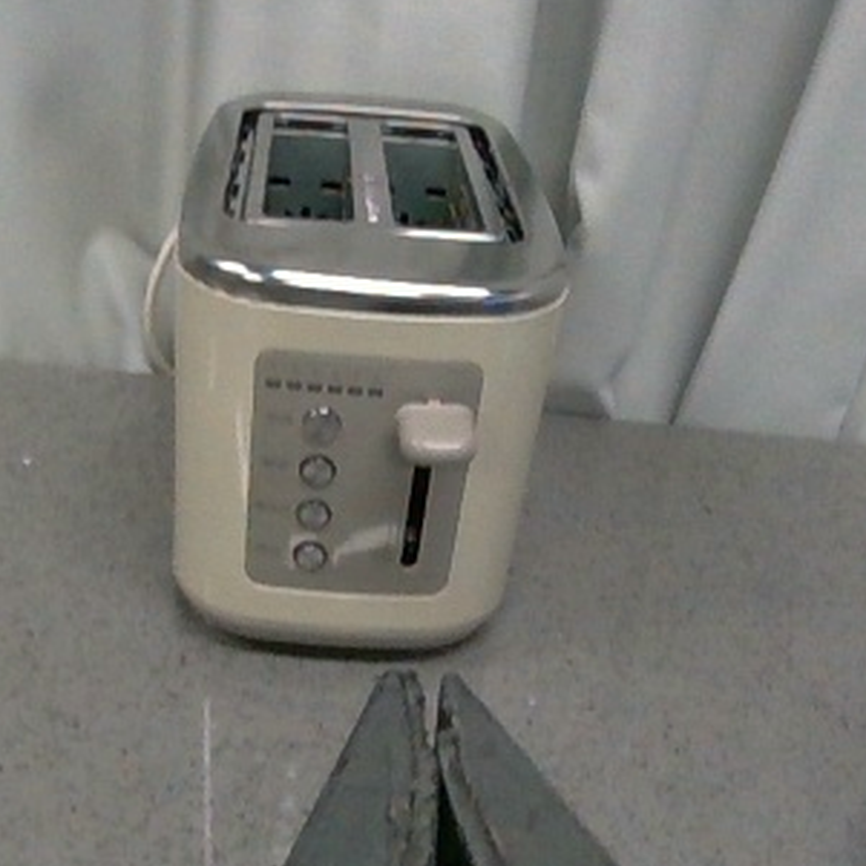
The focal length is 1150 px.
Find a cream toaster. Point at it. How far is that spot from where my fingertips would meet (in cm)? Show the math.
Where the fingertips would meet: at (414, 697), depth ~ 10.2 cm
Cream toaster: at (294, 297), depth ~ 41.2 cm
Ahead = object depth - fingertip depth = 41.2 - 10.2 = 31.0 cm
Right of the fingertips ~ -1.1 cm
Down from the fingertips ~ -8.7 cm
Total distance = sqrt(ahead**2 + right**2 + down**2) = sqrt(31.0**2 + (-1.1)**2 + (-8.7)**2) = 32.2 cm
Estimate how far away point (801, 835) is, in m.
0.44
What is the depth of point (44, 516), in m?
0.59
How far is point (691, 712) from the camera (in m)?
0.50
